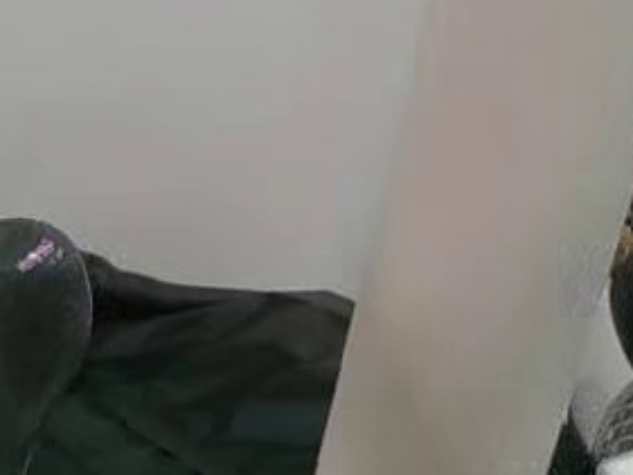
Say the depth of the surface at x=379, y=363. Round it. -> 11 cm
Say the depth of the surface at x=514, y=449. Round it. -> 11 cm
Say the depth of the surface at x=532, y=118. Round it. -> 10 cm
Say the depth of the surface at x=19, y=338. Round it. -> 8 cm
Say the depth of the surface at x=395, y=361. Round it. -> 11 cm
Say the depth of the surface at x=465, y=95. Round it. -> 10 cm
